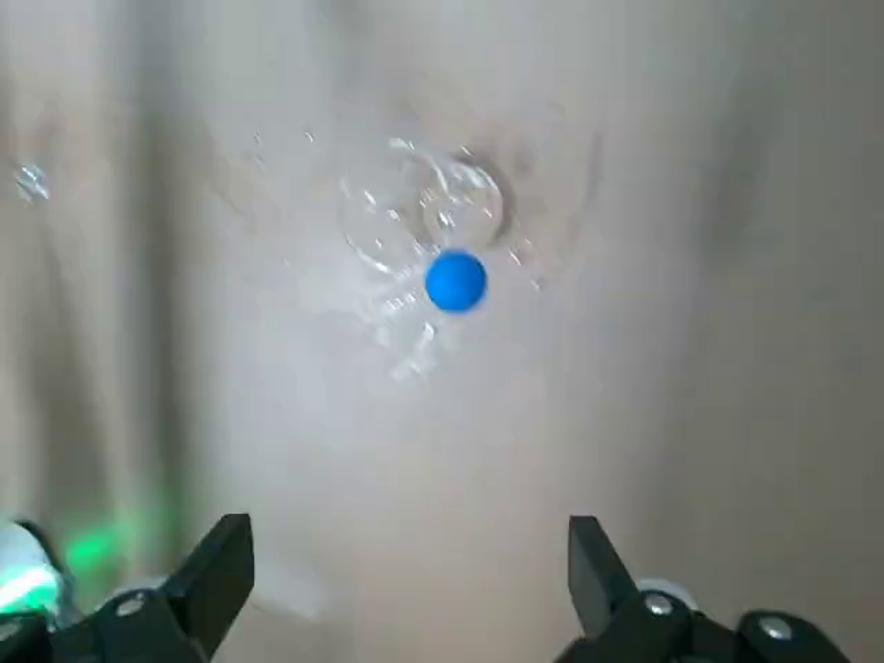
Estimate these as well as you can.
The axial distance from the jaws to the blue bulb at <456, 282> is 142 millimetres.
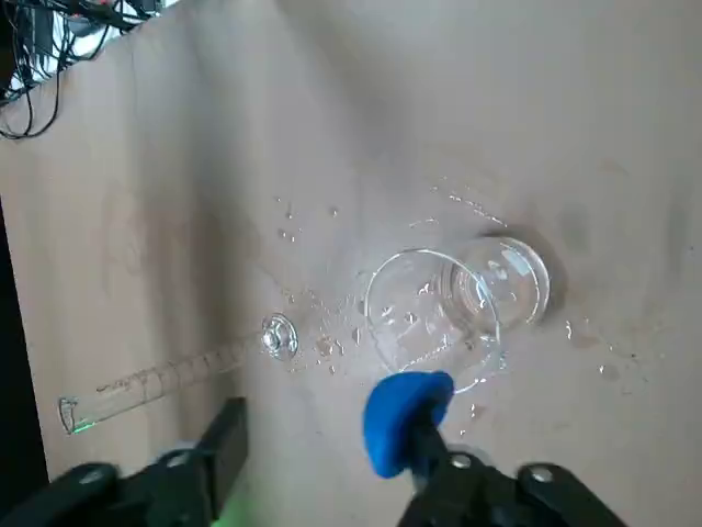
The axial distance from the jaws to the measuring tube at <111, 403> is 199 millimetres.
